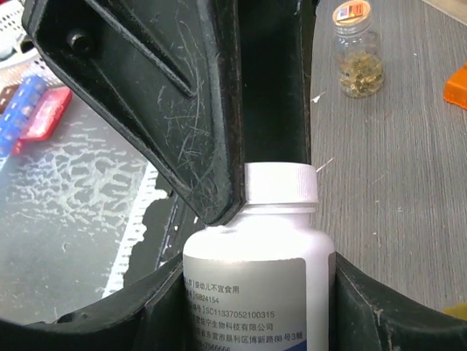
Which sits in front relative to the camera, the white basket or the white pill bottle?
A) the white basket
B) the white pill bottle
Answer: B
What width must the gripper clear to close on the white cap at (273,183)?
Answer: 0.012 m
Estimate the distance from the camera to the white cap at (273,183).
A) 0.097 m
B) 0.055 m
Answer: A
